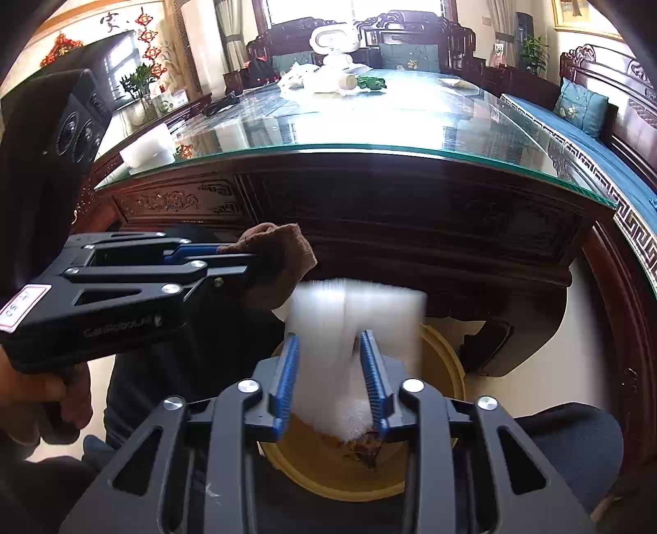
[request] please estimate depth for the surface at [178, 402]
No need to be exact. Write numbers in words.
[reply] Six centimetres.
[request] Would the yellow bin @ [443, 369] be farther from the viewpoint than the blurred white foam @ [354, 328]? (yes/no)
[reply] Yes.
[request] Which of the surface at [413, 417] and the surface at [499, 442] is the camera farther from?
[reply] The surface at [413, 417].
